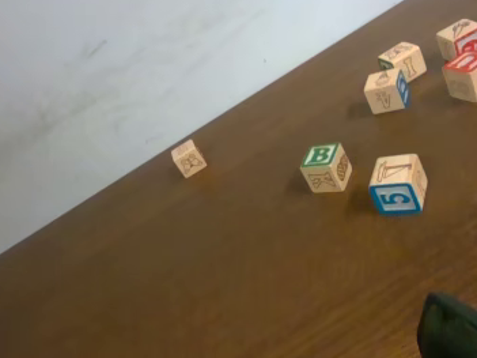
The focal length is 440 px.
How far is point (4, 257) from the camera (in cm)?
64.6
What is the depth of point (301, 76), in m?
0.59
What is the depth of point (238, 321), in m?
0.33
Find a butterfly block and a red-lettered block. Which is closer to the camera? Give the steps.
Butterfly block: pixel (400, 181), depth ≈ 30.4 cm
Red-lettered block: pixel (472, 72), depth ≈ 35.8 cm
Depths: 30.4 < 35.8
Closer to the camera: butterfly block
